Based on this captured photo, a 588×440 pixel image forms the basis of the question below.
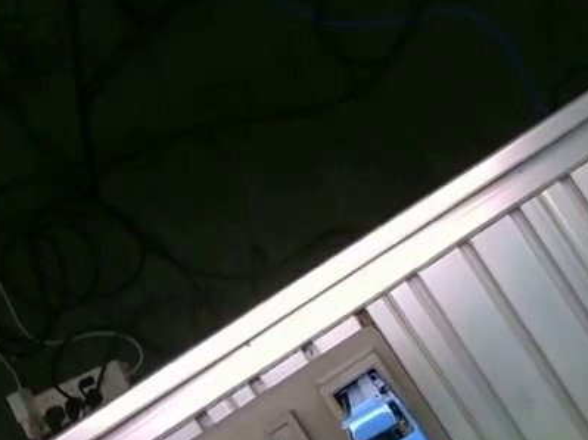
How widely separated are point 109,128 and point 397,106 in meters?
0.592

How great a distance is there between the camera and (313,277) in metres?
0.370

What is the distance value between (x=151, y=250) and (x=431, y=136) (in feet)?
2.044

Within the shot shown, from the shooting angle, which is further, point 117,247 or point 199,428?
point 117,247

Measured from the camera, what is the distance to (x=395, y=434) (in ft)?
0.670

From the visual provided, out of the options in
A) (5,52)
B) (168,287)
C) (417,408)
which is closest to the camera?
(417,408)

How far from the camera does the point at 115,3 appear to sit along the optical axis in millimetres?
1280

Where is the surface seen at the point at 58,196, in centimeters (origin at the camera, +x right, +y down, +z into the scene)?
(-47.7, -4.5, 125.2)

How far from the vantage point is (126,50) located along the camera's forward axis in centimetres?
126.9

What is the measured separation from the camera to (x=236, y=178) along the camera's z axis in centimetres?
122.8

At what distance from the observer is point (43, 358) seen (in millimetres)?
1220

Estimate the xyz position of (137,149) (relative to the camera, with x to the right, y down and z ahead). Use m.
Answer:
(-0.315, -0.141, 1.248)

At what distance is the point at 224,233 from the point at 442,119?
510 millimetres

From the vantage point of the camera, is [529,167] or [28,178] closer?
[529,167]

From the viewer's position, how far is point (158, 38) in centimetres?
126.8

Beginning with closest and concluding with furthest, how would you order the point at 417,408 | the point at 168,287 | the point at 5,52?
1. the point at 417,408
2. the point at 168,287
3. the point at 5,52

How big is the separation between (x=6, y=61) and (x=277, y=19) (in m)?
0.561

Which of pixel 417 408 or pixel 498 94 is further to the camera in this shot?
pixel 498 94

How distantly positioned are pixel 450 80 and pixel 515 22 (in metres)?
0.190

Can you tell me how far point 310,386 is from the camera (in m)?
0.354

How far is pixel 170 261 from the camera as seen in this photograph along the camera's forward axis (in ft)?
3.997

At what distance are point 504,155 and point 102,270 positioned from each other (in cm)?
101.6

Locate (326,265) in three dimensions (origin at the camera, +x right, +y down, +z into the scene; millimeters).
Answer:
(21, 29, 370)
